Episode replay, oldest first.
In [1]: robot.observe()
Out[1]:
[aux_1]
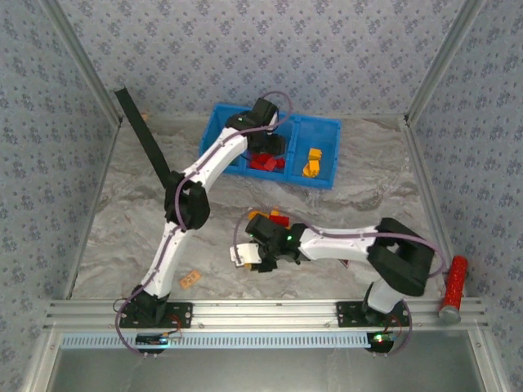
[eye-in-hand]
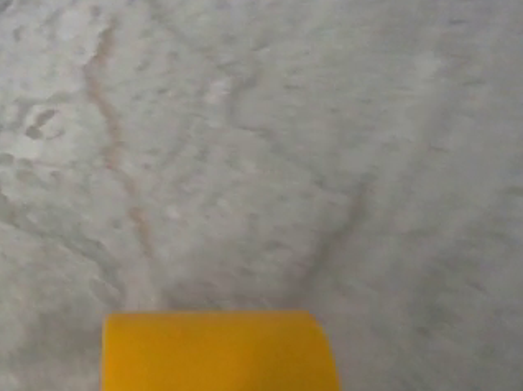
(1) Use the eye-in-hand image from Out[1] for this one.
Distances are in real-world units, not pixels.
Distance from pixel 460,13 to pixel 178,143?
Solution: 7.0cm.
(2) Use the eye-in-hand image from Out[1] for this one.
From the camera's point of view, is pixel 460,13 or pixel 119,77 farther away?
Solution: Pixel 460,13.
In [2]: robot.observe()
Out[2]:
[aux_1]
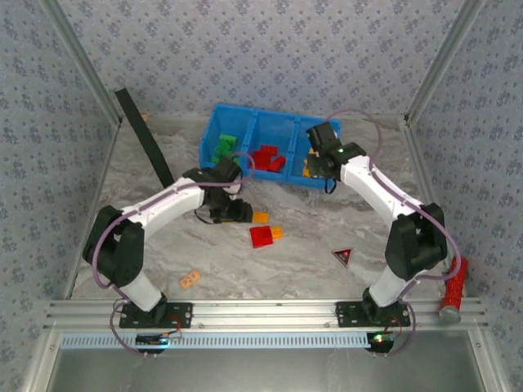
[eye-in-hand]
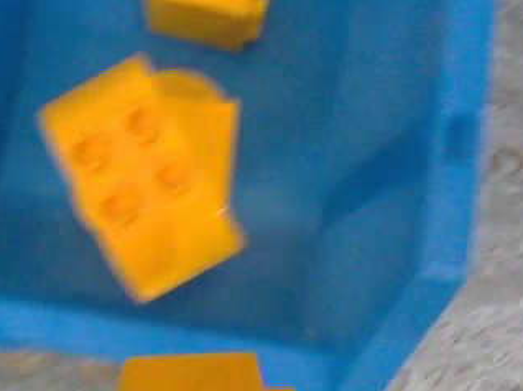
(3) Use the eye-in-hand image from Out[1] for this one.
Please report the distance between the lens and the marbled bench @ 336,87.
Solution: 13.8cm.
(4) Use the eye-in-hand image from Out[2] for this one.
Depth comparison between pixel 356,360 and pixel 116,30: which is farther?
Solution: Pixel 116,30.
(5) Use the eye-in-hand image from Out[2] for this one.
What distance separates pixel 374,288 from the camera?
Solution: 16.9cm.
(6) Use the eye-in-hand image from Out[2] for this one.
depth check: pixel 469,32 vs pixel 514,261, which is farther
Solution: Pixel 514,261.
